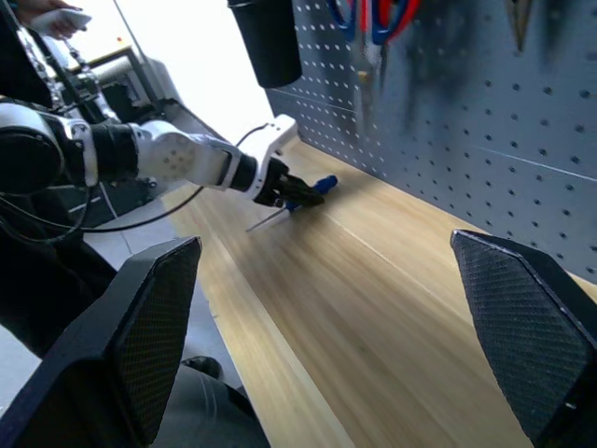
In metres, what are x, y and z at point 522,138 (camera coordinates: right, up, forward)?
(0.182, 0.068, 0.288)

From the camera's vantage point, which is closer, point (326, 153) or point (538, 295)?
point (538, 295)

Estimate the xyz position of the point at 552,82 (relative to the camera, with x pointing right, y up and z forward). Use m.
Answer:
(0.175, 0.096, 0.245)

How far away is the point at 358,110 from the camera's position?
0.481m

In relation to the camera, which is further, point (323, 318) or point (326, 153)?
point (326, 153)

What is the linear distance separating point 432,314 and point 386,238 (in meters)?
0.119

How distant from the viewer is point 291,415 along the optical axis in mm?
308

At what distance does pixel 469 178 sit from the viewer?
0.365 meters

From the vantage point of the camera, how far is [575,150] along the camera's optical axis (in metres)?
0.256

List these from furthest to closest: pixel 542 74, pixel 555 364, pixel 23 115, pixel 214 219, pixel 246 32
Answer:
pixel 214 219 > pixel 246 32 > pixel 23 115 > pixel 542 74 > pixel 555 364

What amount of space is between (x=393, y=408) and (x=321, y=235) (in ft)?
0.788

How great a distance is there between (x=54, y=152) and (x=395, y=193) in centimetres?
39.1

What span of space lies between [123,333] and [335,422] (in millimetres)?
277

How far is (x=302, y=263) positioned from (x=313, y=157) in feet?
0.901

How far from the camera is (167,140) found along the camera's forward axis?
0.393 m

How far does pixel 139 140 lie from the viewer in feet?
1.241

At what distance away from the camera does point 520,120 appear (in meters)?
0.281

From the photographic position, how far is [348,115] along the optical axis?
513mm

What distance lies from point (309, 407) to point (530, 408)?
10.59 inches

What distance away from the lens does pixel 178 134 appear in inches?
15.80

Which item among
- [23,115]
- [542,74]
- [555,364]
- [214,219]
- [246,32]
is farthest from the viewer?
[214,219]

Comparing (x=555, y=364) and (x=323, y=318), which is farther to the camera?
(x=323, y=318)

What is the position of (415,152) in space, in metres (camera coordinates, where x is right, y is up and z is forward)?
(0.140, 0.082, 0.419)
